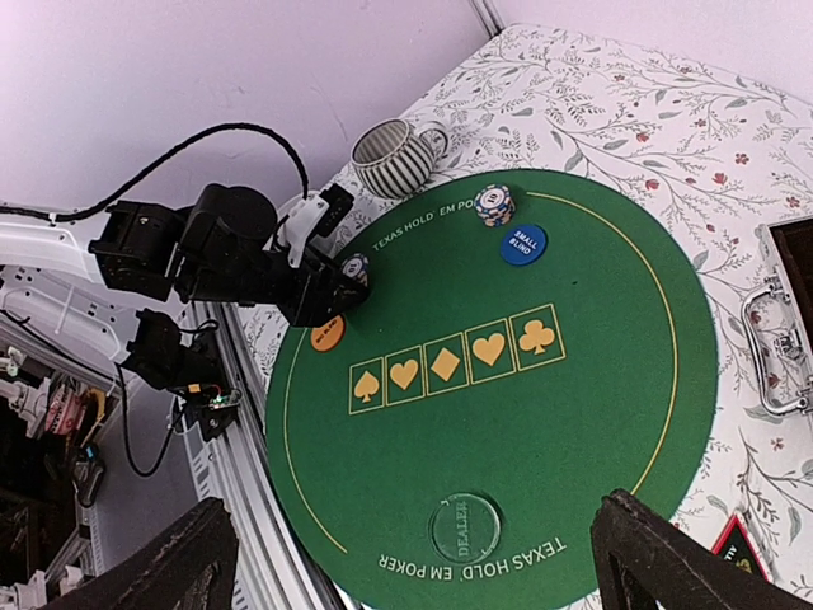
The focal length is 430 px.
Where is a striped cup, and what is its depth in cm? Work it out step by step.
Pixel: (394, 158)
Endpoints: (364, 184), (436, 122)
Apparent span = sqrt((436 - 364)^2 + (184 - 122)^2) = 95 px
Actual span: about 11.9 cm
Depth = focal length * actual span / apparent span = 430 * 11.9 / 95 = 53.9 cm
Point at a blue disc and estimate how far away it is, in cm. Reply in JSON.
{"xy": [524, 244], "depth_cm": 42.3}
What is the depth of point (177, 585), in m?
0.068
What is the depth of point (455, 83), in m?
0.650
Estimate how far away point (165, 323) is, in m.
0.507
